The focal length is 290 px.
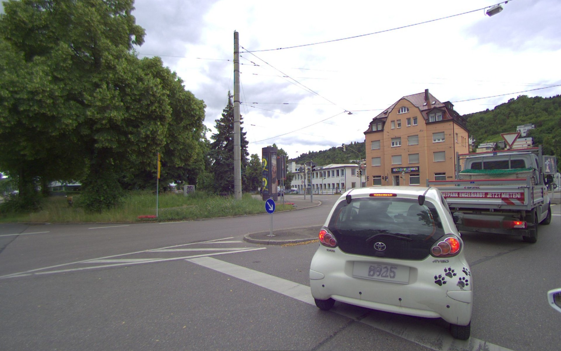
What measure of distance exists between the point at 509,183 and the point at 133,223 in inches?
557

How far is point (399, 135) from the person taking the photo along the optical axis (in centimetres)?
5296

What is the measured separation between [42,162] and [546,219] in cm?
2990

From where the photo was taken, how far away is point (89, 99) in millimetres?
13988

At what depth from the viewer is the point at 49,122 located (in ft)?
45.9

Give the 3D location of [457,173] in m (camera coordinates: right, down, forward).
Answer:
(5.44, -0.06, 8.80)

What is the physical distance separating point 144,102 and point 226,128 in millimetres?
17069

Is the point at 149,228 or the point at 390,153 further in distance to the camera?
the point at 390,153

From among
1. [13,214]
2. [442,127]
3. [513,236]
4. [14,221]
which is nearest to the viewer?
[513,236]

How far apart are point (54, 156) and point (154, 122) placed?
12.6m

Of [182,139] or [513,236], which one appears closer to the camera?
[513,236]

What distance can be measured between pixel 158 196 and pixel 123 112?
15.0m

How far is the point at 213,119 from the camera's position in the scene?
32.5m

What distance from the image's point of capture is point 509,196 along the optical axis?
636 cm

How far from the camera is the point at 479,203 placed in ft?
22.2

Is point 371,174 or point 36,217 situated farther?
point 371,174

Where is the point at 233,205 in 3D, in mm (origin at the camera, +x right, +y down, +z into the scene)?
(-2902, 1783, 17953)

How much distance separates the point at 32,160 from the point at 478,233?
2766 centimetres

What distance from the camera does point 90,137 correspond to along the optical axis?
16.4 metres

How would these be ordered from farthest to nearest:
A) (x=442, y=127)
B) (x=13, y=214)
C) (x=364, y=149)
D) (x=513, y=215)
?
(x=364, y=149) > (x=442, y=127) > (x=13, y=214) > (x=513, y=215)

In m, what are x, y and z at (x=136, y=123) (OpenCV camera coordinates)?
(-8.21, -2.84, 16.51)

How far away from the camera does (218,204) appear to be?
17325mm

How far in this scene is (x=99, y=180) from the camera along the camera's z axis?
1639 centimetres
